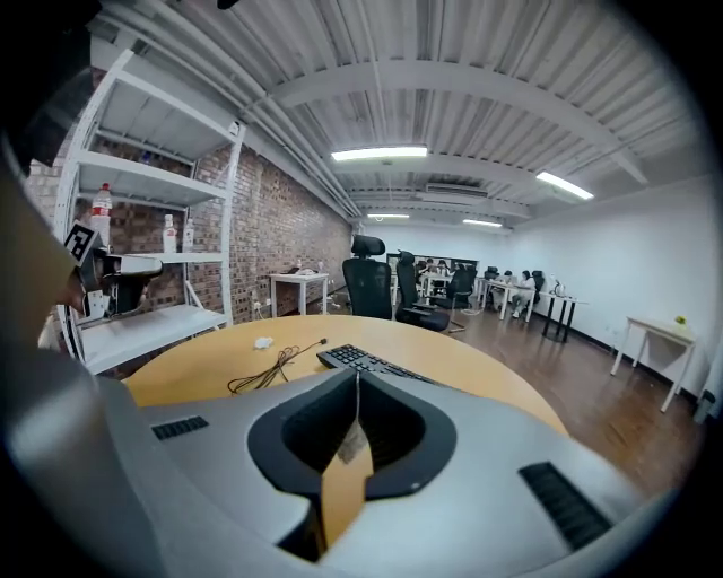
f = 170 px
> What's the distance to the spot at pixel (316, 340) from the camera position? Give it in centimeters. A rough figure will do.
54 cm
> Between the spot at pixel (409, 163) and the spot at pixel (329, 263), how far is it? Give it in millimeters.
2789 mm
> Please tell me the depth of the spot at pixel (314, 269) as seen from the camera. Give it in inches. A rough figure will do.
137 in
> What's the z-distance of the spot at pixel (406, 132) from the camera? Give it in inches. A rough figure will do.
73 in
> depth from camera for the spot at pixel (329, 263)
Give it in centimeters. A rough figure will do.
417 cm
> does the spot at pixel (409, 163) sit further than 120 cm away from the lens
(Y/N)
Y
